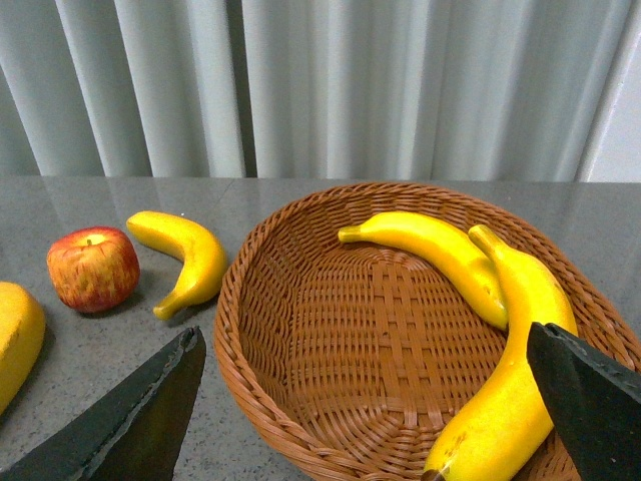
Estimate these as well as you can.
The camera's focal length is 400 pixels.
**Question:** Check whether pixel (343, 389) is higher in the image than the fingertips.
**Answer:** No.

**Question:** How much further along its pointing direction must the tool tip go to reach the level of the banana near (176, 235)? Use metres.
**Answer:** Around 0.273 metres to go.

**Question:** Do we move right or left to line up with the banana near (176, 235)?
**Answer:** It's left for the banana near (176, 235).

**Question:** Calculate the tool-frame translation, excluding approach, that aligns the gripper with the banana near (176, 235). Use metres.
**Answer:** Move the gripper 0.153 metres to the left and 0.121 metres down.

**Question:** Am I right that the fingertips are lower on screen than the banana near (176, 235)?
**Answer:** Yes.

